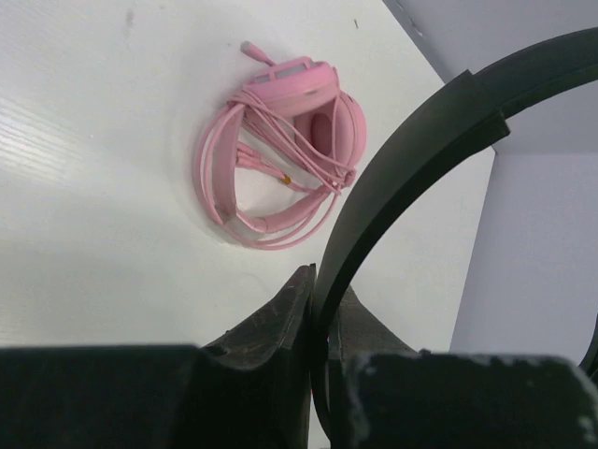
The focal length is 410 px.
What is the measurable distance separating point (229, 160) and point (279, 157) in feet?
0.325

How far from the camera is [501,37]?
2.068ft

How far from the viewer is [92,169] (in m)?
0.374

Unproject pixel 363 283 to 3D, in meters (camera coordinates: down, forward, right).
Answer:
(0.097, 0.654, 0.107)

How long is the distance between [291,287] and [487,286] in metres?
0.936

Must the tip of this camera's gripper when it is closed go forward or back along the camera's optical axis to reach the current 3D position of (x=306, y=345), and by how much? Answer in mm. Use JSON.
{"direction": "back", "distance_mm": 50}

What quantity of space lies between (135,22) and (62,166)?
146 millimetres

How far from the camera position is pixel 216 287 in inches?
18.46

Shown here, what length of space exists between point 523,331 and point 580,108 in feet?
1.562

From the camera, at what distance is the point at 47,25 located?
34.1 cm

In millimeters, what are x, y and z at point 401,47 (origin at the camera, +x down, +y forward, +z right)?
(-293, 658, 170)

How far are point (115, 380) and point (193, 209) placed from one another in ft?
1.376

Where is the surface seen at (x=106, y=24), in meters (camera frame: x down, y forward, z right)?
(-0.173, 0.369, -0.166)

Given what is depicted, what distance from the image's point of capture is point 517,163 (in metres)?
0.972

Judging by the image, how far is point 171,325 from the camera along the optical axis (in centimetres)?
43.7

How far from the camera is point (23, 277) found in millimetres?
347

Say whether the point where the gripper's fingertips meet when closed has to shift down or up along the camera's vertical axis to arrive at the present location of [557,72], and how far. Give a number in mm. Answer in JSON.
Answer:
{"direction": "up", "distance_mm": 47}

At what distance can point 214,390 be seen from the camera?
3.9 centimetres

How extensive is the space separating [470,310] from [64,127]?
34.93 inches

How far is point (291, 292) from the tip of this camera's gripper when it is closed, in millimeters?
37

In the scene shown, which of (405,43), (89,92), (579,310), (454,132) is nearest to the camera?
(454,132)

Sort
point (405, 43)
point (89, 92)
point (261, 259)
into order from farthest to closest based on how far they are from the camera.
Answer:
1. point (405, 43)
2. point (261, 259)
3. point (89, 92)

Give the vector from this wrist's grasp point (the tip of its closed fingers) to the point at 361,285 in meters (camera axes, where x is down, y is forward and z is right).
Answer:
(0.081, 0.501, 0.092)

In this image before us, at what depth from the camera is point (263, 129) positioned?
472 millimetres

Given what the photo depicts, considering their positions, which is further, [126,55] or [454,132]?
[126,55]

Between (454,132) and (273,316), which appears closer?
(454,132)

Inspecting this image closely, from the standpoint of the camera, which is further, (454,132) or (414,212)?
(414,212)
